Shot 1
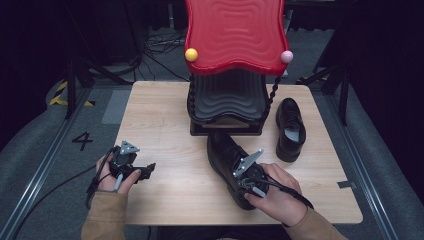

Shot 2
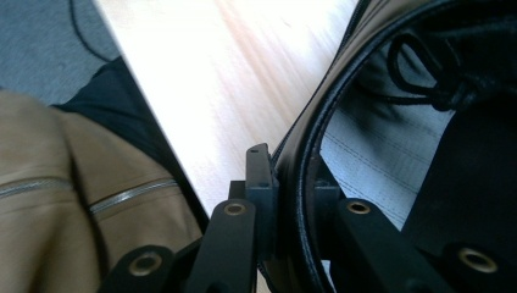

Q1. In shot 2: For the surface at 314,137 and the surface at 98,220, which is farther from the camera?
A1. surface at 98,220

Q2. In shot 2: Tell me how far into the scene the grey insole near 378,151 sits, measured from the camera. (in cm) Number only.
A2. 18.4

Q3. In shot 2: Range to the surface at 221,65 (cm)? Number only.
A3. 20.4

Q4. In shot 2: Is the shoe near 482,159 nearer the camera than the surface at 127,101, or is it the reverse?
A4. shoe near 482,159

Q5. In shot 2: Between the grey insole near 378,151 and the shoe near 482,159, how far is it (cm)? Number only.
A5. 7.1

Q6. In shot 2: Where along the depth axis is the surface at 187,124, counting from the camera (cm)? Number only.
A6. 20.3

